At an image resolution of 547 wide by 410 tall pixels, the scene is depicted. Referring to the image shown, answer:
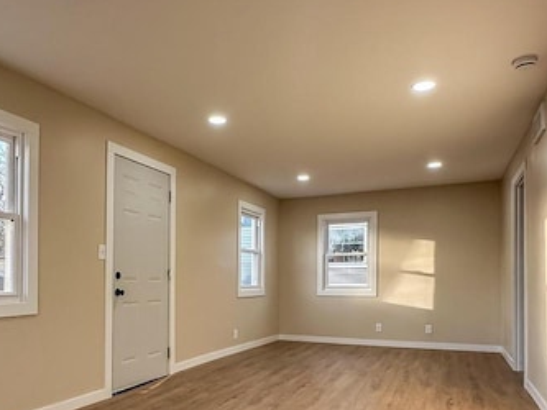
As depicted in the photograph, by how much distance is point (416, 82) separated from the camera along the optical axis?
3.46 m

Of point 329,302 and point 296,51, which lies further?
point 329,302

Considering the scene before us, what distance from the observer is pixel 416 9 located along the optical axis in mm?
2545

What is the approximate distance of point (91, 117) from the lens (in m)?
3.84

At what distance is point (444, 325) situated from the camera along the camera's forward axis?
6.91 metres

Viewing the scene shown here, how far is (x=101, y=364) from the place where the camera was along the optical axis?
12.3 feet

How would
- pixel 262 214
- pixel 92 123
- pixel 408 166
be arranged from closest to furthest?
1. pixel 92 123
2. pixel 408 166
3. pixel 262 214

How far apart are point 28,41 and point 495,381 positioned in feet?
16.2

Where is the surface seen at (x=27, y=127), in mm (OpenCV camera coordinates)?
(-1701, -530, 3218)

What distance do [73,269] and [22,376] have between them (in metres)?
0.85

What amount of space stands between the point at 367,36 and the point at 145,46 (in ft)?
4.20

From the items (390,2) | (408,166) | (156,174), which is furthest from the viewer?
(408,166)

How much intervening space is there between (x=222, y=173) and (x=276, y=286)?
2.48 meters

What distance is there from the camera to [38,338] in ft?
10.5

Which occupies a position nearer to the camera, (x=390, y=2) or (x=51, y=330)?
(x=390, y=2)

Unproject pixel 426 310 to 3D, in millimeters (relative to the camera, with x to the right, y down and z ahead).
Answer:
(2186, 1554, 6998)

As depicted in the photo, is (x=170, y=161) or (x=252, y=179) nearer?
(x=170, y=161)

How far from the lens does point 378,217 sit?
291 inches

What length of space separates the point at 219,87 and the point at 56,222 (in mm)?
1547

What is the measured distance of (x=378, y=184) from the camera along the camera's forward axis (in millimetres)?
7042

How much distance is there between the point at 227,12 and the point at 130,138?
6.99ft

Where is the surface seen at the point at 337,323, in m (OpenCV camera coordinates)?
(0.98, 1.87, 7.42)

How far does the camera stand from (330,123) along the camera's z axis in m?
4.35
